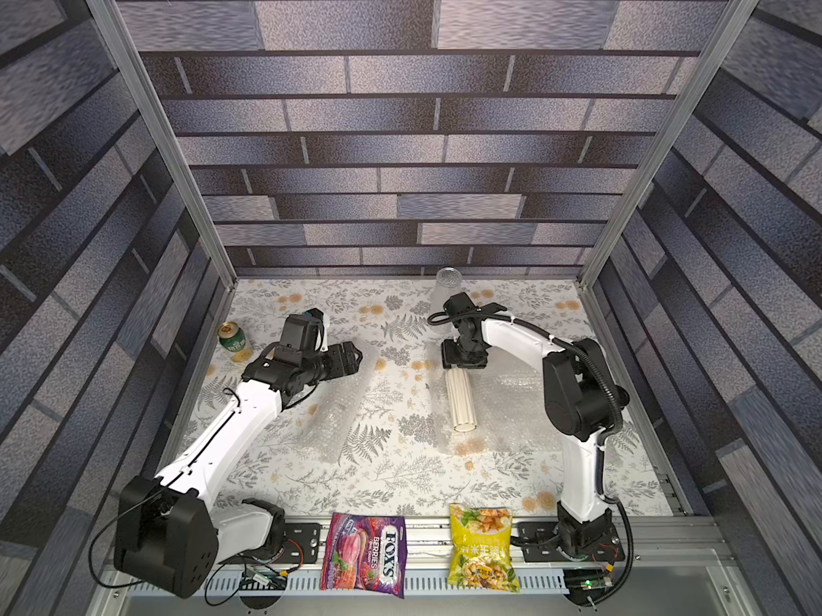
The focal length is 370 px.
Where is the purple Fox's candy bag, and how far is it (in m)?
(369, 552), 0.728 m
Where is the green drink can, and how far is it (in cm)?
(232, 337), 95.5 cm
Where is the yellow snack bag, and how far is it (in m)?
(482, 558), 0.700 m
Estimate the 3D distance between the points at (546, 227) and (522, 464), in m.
0.690
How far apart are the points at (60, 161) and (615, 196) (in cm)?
126.0
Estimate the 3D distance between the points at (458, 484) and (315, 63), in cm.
97.1
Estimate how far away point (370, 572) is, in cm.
70.3
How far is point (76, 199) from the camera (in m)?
0.656
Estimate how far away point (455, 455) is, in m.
0.873
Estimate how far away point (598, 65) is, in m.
0.805
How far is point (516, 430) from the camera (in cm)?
89.9
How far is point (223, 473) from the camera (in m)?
0.467
